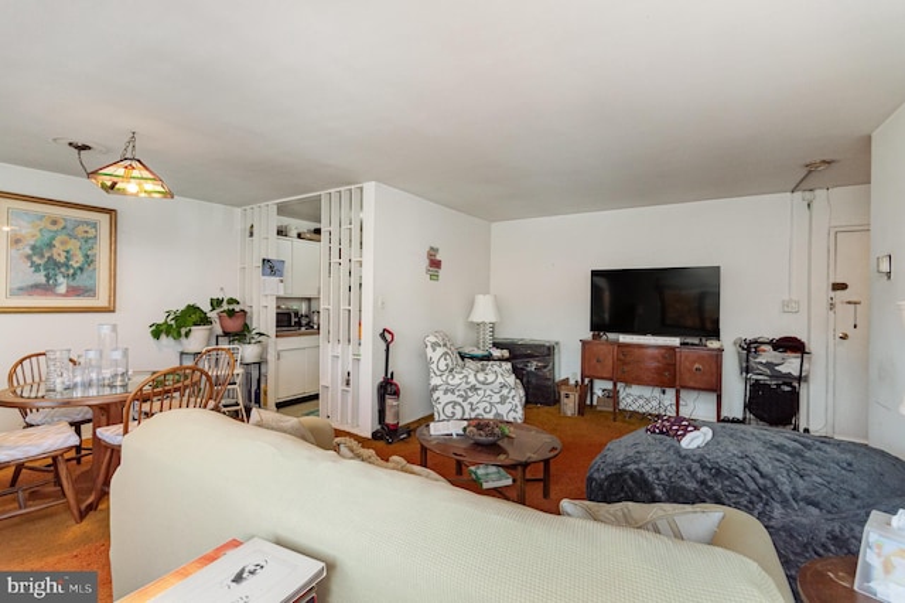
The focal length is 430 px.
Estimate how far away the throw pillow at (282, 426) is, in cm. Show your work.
Endpoints: (250, 414), (313, 435)
Real span ≈ 26.4 cm
Span in pixels = √((313 - 250)² + (435 - 414)²) = 66 px
Depth = focal length · real span / span in pixels = 430 · 26.4 / 66 = 172.0 cm
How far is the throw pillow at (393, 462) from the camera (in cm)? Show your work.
Endpoints: (334, 450), (445, 479)
Real span ≈ 38.5 cm
Span in pixels = √((445 - 334)² + (479 - 450)²) = 115 px
Depth = focal length · real span / span in pixels = 430 · 38.5 / 115 = 144.0 cm
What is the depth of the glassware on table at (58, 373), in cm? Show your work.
Endpoints: (59, 349), (58, 393)
Real span ≈ 26.3 cm
Span in pixels = √((59 - 58)² + (393 - 349)²) = 44 px
Depth = focal length · real span / span in pixels = 430 · 26.3 / 44 = 257.0 cm
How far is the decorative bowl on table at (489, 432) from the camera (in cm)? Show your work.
Endpoints: (463, 432), (510, 432)
Real span ≈ 28.4 cm
Span in pixels = 510 - 463 = 47 px
Depth = focal length · real span / span in pixels = 430 · 28.4 / 47 = 259.8 cm
